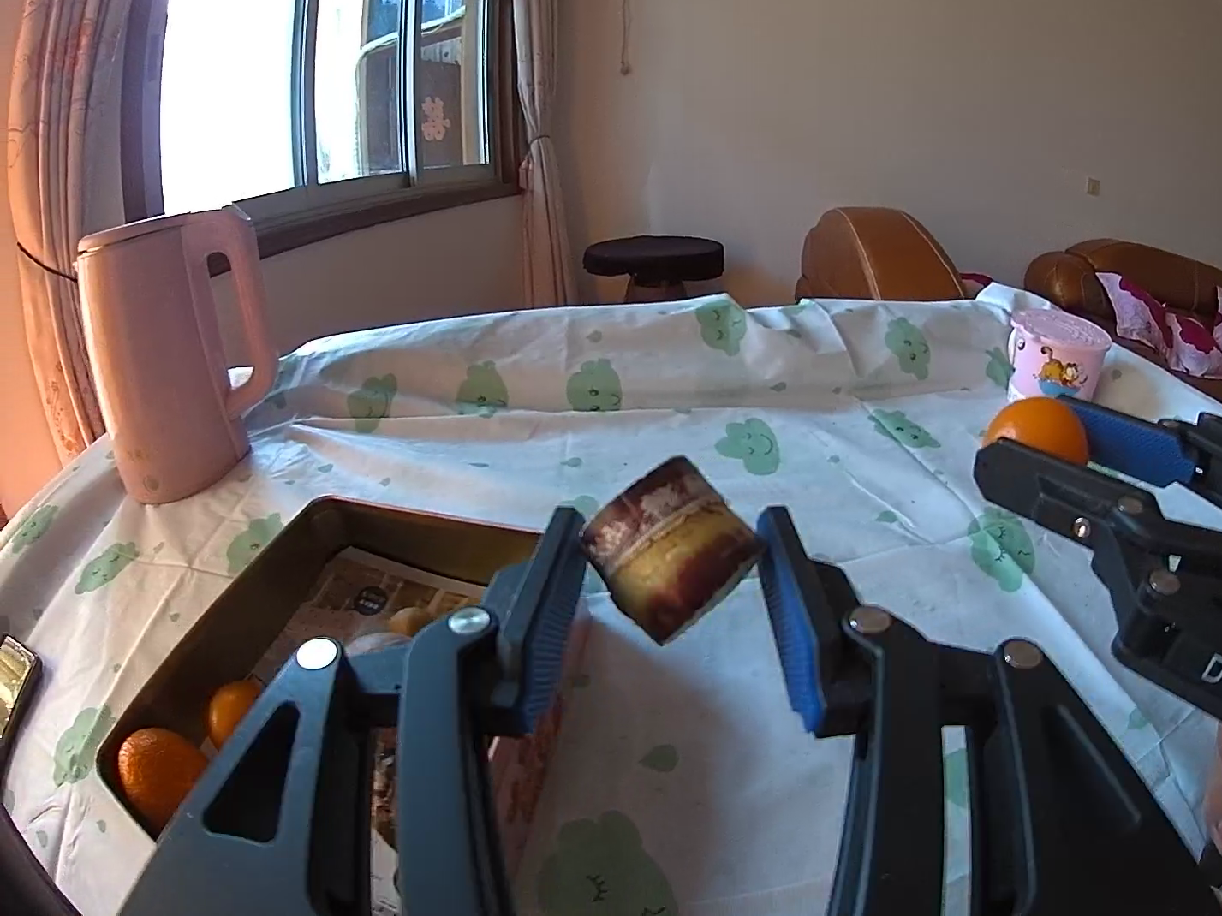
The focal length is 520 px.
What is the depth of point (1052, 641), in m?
0.179
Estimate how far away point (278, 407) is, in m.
0.374
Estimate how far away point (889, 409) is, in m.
0.410
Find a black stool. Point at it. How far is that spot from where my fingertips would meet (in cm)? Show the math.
Where the fingertips would meet: at (669, 525), depth ≈ 13.1 cm
Black stool: at (658, 264), depth ≈ 203.8 cm
Ahead = object depth - fingertip depth = 203.8 - 13.1 = 190.7 cm
Right of the fingertips ≈ -4.4 cm
Down from the fingertips ≈ -52.6 cm
Straight-line distance = √(ahead² + right² + down²) = √(190.7² + (-4.4)² + (-52.6)²) = 197.9 cm
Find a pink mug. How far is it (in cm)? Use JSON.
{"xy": [1058, 353], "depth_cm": 35.0}
